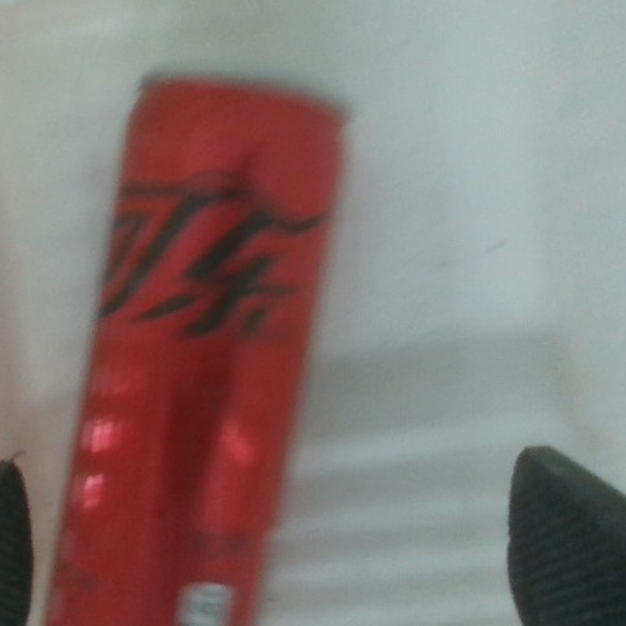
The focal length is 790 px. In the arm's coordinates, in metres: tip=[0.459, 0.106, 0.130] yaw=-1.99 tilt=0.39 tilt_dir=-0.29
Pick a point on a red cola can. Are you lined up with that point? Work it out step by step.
Red cola can: at (228, 188)
Going straight down, the gripper lands at: (281, 440)
Error right in the image: about -0.009 m
Error up in the image: about 0.057 m
Image right, in the arm's axes = (cos(yaw), sin(yaw)) = (cos(-1.99), sin(-1.99)) = (-0.407, -0.913)
Image up, in the arm's axes = (-sin(yaw), cos(yaw)) = (0.913, -0.407)
Move = error right * image right + error up * image up = -0.009 * (-0.407, -0.913) + 0.057 * (0.913, -0.407) = (0.056, -0.015) m
New position = tip + move = (0.459, 0.106) + (0.056, -0.015) = (0.515, 0.091) m
Length of the move = sqrt(0.056^2 + (-0.015)^2) = 0.058 m
Lined up (within 0.02 m)? 0.058 >= 0.02, so no
